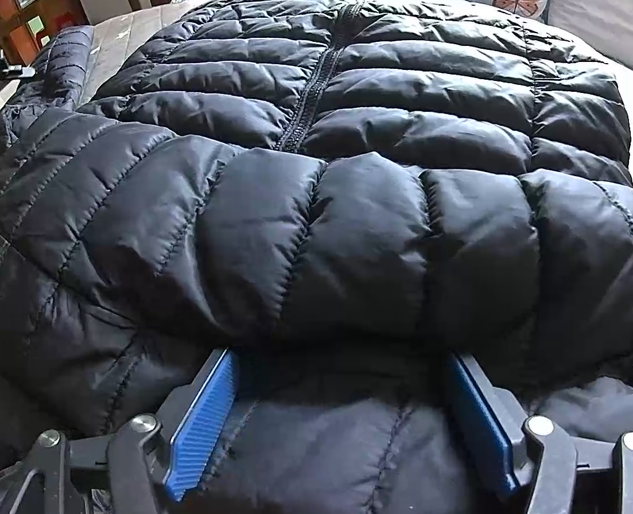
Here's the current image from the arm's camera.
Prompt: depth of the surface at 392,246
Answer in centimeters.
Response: 10.2

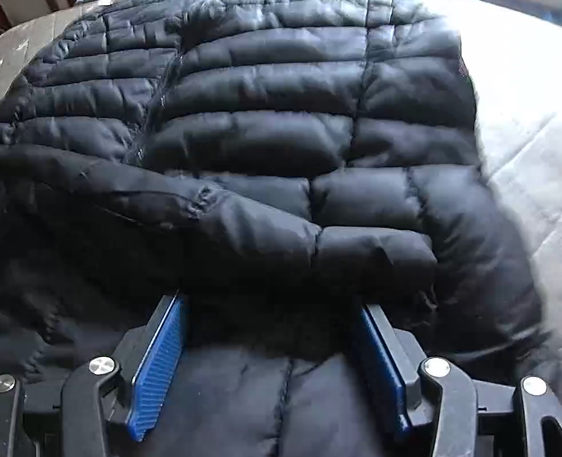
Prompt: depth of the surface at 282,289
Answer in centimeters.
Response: 11.6

